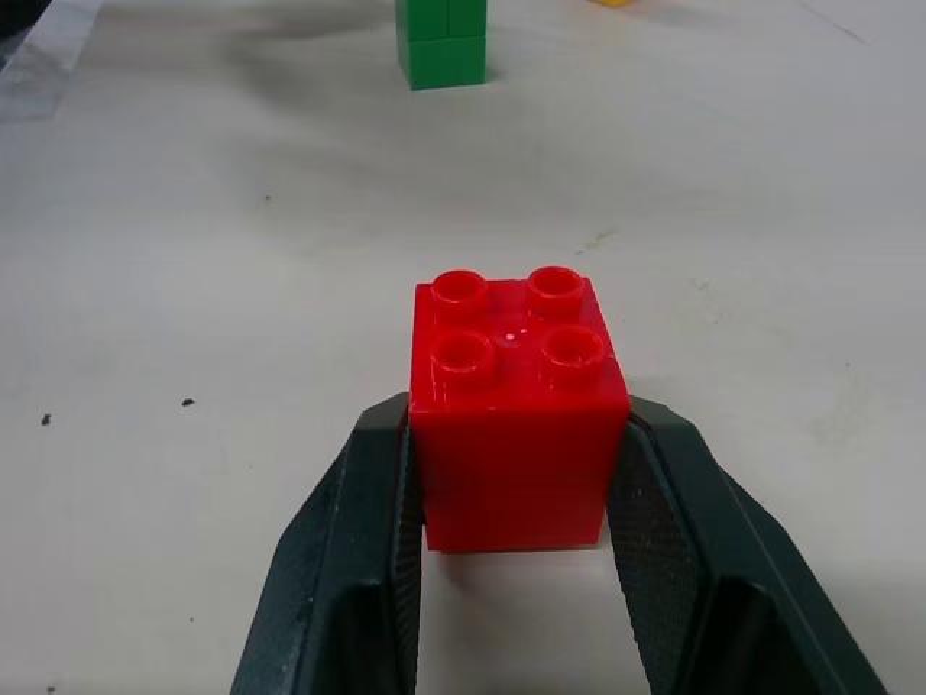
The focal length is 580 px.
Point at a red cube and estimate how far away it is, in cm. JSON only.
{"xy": [518, 406], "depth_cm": 7.6}
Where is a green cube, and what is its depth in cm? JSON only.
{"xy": [431, 64], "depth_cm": 21.7}
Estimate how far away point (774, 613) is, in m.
0.058
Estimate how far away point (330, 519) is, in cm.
6.5
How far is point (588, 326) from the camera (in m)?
0.087
